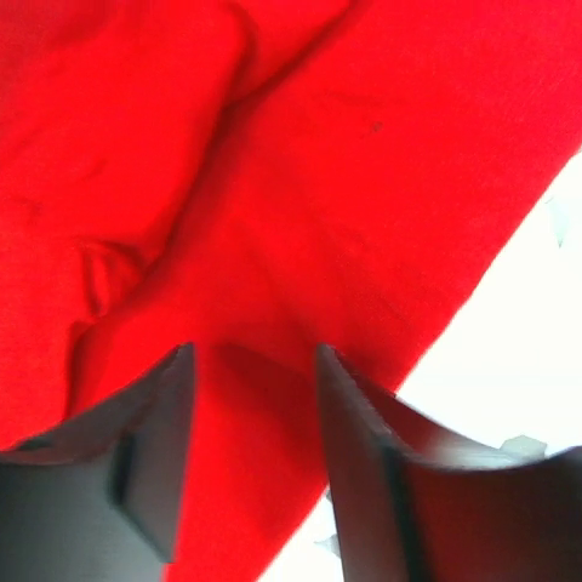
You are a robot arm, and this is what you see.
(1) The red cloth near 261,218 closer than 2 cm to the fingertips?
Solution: no
